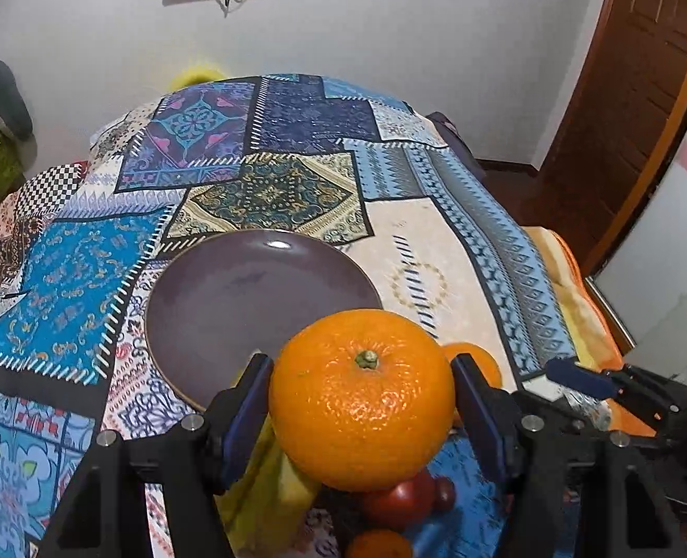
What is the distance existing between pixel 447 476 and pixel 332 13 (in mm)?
1465

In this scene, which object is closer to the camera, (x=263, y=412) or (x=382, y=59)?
(x=263, y=412)

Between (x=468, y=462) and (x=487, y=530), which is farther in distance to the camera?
(x=468, y=462)

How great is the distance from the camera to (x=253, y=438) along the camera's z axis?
0.09 m

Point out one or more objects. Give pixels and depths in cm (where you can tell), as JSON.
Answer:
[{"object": "mandarin", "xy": [378, 556]}, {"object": "empty purple plate", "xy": [238, 305], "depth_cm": 26.3}, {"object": "patchwork cloth", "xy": [270, 184], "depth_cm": 41.2}]

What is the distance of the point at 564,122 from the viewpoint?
61.57 inches

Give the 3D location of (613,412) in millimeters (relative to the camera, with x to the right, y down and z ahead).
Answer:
(268, 137, 215)

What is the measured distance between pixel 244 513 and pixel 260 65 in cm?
141.9

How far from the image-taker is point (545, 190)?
187.1 cm

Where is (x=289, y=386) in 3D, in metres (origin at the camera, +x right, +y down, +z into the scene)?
(-0.017, 0.034, 0.097)

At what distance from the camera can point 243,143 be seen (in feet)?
1.46

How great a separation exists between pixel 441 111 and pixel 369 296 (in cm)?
158.9

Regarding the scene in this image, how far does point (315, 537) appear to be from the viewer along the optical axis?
144 millimetres

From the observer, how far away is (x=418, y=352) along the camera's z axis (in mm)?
102

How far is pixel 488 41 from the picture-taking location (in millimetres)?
1185

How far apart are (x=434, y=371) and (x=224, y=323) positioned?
0.20 meters

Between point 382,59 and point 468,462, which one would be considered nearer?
point 468,462

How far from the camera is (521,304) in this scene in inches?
11.08
